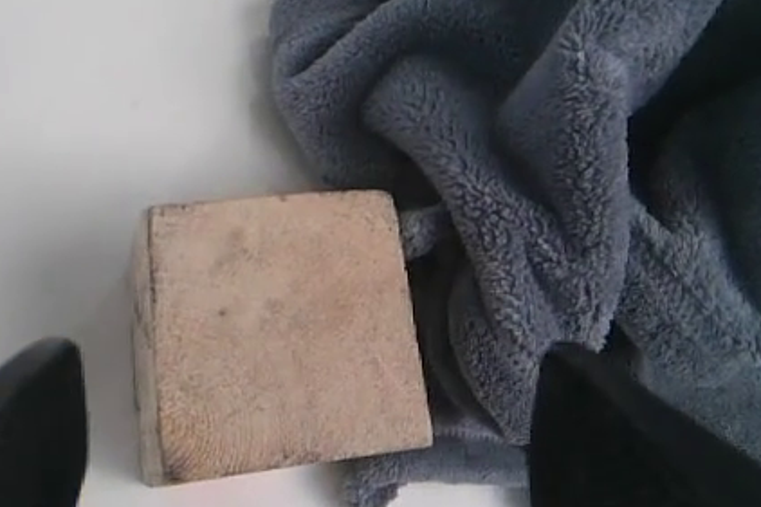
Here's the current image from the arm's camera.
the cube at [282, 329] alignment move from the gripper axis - 1 cm to the left, 5 cm down
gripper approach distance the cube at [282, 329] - 13 cm
